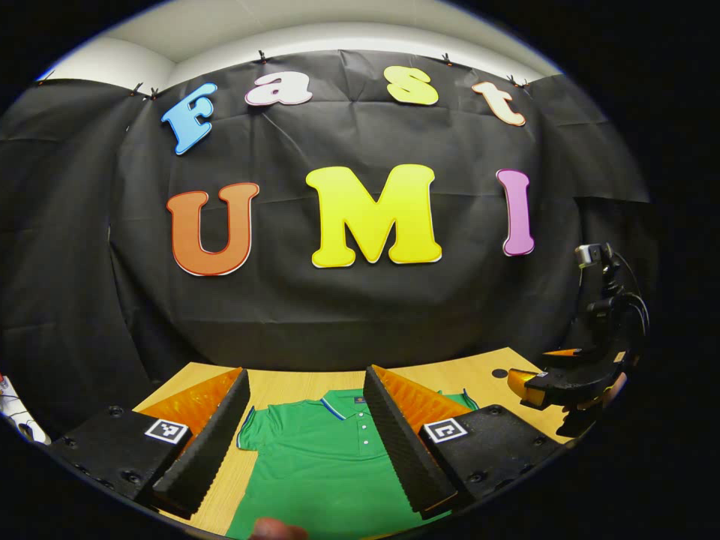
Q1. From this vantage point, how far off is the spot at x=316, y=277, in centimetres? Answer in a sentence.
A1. Measured from the camera, the spot at x=316, y=277 is 61.0 cm away.

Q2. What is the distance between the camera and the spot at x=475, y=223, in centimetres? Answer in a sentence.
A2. The spot at x=475, y=223 has a depth from the camera of 61.0 cm.

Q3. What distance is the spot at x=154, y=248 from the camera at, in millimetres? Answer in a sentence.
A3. The camera is separated from the spot at x=154, y=248 by 535 mm.

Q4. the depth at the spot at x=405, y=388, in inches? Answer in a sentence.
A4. In this image, the depth of the spot at x=405, y=388 is roughly 4.6 in.

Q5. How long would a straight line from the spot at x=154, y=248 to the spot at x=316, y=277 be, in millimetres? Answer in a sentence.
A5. A string stretched from the spot at x=154, y=248 to the spot at x=316, y=277 would measure 529 mm.

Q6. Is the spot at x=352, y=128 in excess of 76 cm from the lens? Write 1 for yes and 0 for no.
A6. 0

